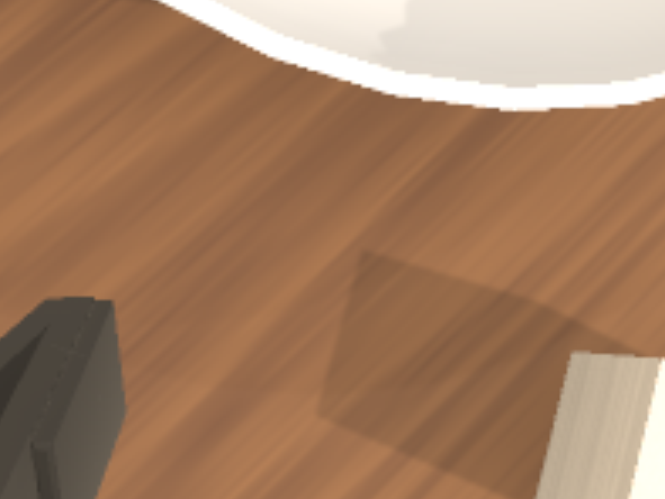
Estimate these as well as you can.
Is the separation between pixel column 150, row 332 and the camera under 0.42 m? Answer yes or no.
yes
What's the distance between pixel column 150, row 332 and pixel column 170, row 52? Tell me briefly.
Measured point to point, pixel column 150, row 332 and pixel column 170, row 52 are 0.045 m apart.
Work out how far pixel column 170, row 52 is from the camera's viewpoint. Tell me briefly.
From the lens, pixel column 170, row 52 is about 0.211 m away.
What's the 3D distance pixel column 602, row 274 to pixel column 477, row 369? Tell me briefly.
distance from pixel column 602, row 274 to pixel column 477, row 369 is roughly 0.028 m
